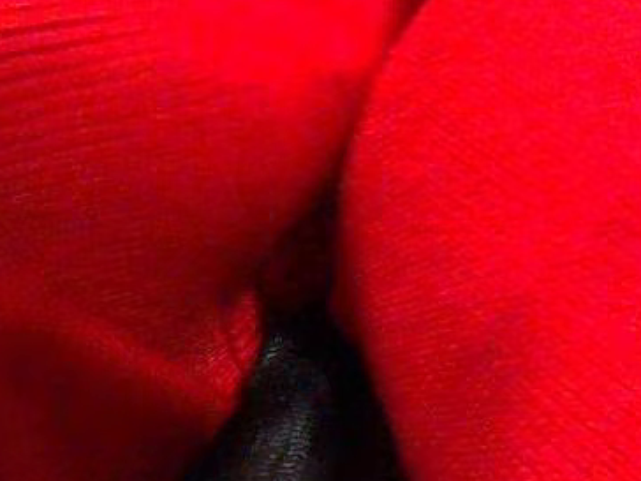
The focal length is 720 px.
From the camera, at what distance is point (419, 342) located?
0.198 ft

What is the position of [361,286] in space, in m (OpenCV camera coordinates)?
(0.004, 0.004, 0.065)

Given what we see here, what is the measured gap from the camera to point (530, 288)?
5.4cm

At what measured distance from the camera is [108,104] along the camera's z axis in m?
0.056

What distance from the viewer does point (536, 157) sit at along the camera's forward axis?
0.056m

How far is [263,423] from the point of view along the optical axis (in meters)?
0.063

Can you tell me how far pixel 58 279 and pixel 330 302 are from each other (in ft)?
0.083

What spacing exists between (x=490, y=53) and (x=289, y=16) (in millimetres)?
18

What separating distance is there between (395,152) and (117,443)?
35 mm

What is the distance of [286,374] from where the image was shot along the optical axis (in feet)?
0.219

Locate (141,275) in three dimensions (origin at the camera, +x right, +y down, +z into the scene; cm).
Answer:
(-1.5, 0.3, 6.1)

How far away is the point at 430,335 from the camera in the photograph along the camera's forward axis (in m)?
0.060

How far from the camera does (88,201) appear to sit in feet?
0.189

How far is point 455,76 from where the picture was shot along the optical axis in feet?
0.201

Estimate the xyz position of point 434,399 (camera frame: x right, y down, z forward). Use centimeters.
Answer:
(1.0, 1.3, 5.9)

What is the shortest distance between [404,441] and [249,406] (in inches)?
0.56

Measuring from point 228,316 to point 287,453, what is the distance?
0.014 metres
